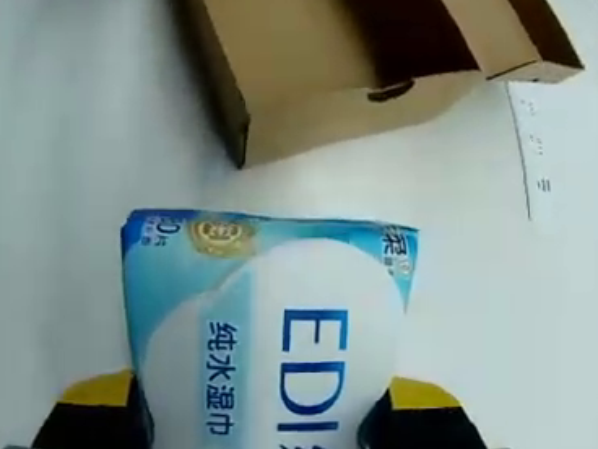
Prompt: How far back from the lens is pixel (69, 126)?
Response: 8.1 inches

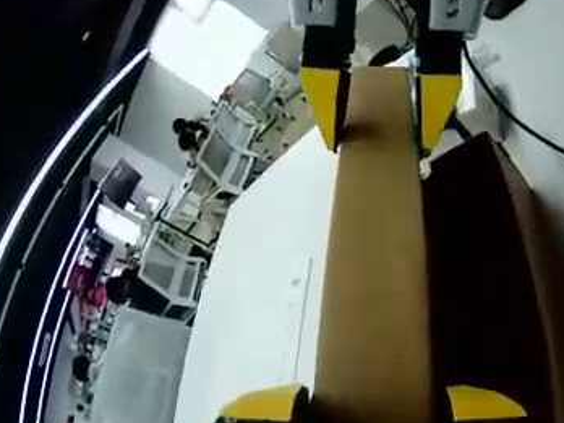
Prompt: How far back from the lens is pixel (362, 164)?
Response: 6.4 inches

